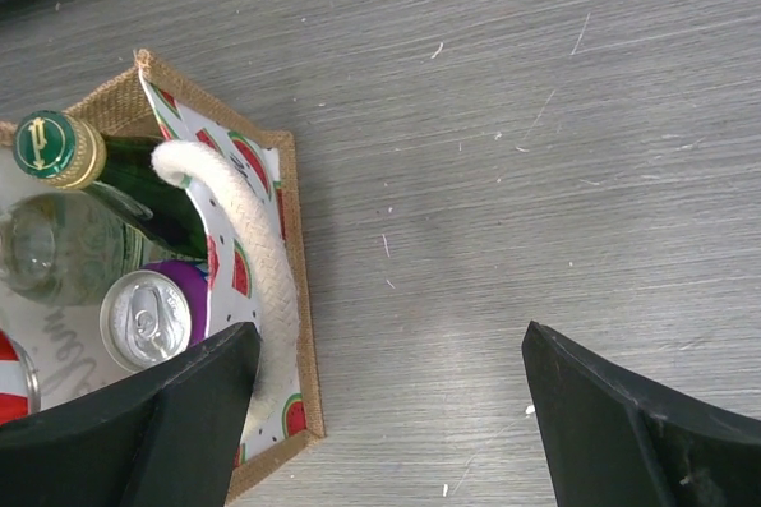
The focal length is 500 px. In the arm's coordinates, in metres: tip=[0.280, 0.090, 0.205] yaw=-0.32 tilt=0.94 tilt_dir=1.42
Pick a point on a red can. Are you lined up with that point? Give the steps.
Red can: pixel (15, 374)
Going straight down, the gripper lands at: (456, 314)
Error right in the image ≈ -0.232 m
Error up in the image ≈ -0.033 m
Image right, in the arm's axes = (cos(yaw), sin(yaw)) = (cos(-0.32), sin(-0.32)) = (0.949, -0.315)
Image up, in the arm's axes = (-sin(yaw), cos(yaw)) = (0.315, 0.949)
Move = error right * image right + error up * image up = -0.232 * (0.949, -0.315) + (-0.033) * (0.315, 0.949) = (-0.231, 0.042) m
Target = tip + move = (0.280, 0.090) + (-0.231, 0.042) = (0.049, 0.132) m
Length of the move = sqrt((-0.231)^2 + 0.042^2) = 0.235 m
Lined up (within 0.02 m)? 0.235 >= 0.02, so no
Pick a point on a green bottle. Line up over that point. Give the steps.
Green bottle: pixel (61, 151)
Going straight down, the gripper lands at: (456, 314)
Error right in the image ≈ -0.124 m
Error up in the image ≈ 0.064 m
Image right, in the arm's axes = (cos(yaw), sin(yaw)) = (cos(-0.32), sin(-0.32)) = (0.949, -0.315)
Image up, in the arm's axes = (-sin(yaw), cos(yaw)) = (0.315, 0.949)
Move = error right * image right + error up * image up = -0.124 * (0.949, -0.315) + 0.064 * (0.315, 0.949) = (-0.098, 0.100) m
Target = tip + move = (0.280, 0.090) + (-0.098, 0.100) = (0.182, 0.190) m
Length of the move = sqrt((-0.098)^2 + 0.100^2) = 0.140 m
Lined up before the move (within 0.02 m)? 0.140 >= 0.02, so no
